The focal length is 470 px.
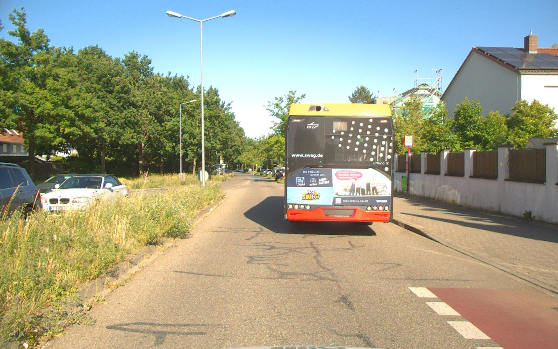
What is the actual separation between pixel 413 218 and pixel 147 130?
50.8m

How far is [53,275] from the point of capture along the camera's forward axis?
5.08m

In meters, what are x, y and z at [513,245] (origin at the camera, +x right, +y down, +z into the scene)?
(4.74, 1.45, 9.69)

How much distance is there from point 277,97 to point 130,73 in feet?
69.4

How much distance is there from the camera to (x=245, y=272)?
23.5ft

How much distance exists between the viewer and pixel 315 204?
34.9 feet

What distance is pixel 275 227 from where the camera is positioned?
1280 cm

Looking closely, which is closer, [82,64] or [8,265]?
[8,265]

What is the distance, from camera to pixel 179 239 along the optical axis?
10.2 meters

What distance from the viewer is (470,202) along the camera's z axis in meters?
17.5

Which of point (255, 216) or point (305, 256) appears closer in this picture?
point (305, 256)

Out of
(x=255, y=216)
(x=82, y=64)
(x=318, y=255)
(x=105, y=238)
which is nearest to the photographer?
(x=105, y=238)

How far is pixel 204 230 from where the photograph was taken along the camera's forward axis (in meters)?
12.0

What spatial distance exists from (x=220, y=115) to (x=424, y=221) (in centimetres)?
4489

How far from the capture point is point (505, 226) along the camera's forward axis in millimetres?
12119

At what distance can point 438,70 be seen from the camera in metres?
54.2

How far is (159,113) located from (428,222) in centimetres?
5177

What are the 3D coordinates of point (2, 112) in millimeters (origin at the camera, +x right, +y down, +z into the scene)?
(-15783, -3151, 26315)

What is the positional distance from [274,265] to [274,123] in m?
48.2

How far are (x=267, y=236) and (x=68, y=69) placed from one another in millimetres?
35242

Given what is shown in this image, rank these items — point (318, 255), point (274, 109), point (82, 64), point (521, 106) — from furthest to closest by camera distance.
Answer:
point (274, 109) → point (82, 64) → point (521, 106) → point (318, 255)

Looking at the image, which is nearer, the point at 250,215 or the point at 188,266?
the point at 188,266

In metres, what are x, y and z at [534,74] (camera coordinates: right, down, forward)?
(12.49, -4.59, 23.32)
